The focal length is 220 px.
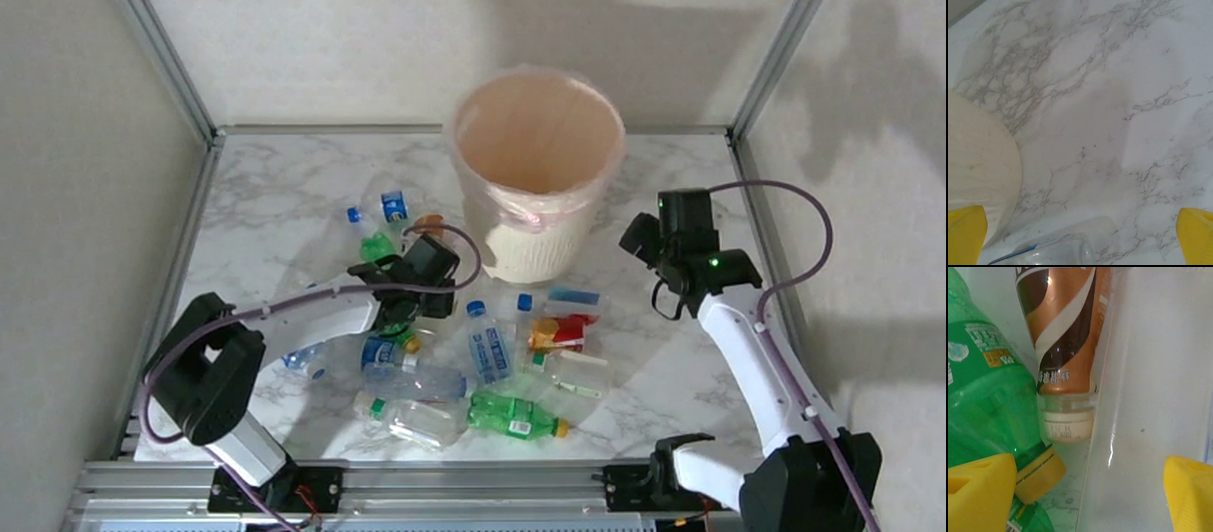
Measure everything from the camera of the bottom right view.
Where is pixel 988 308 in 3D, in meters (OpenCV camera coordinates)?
(-0.069, -0.069, 0.163)

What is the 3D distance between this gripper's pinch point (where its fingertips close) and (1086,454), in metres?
0.06

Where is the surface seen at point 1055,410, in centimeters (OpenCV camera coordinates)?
(-1.4, 0.6, 12.3)

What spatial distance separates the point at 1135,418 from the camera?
0.500 feet

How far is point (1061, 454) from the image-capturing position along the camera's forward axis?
15.3 centimetres

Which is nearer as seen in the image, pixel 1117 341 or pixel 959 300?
pixel 959 300

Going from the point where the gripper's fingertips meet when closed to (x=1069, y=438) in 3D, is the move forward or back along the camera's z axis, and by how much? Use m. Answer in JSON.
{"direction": "forward", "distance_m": 0.028}

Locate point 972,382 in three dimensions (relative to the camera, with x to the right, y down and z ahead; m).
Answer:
(-0.049, -0.008, 0.100)

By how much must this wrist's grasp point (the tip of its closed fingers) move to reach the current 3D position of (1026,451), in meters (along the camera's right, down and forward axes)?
(-0.031, -0.003, 0.015)

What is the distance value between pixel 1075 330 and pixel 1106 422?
2.71 inches

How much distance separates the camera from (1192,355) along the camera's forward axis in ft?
0.50

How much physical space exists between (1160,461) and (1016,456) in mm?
98

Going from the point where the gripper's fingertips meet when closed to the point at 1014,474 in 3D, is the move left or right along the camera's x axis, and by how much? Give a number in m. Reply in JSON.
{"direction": "left", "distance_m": 0.033}

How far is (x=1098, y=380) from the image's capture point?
15.5cm

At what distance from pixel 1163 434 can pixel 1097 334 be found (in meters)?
0.08

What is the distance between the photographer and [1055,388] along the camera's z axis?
119mm

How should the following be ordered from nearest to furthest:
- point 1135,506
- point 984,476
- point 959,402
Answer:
point 984,476 < point 959,402 < point 1135,506

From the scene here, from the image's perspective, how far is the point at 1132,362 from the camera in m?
0.15

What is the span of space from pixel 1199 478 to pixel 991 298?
0.17 meters

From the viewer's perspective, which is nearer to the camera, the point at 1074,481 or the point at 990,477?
the point at 990,477

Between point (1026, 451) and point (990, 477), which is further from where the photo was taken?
point (1026, 451)

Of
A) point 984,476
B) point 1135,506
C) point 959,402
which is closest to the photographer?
point 984,476

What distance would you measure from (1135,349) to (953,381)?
0.381ft

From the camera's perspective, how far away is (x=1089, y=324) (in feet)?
0.38

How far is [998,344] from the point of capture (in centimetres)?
11.0

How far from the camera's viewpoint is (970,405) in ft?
0.33

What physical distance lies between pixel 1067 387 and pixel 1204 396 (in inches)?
3.96
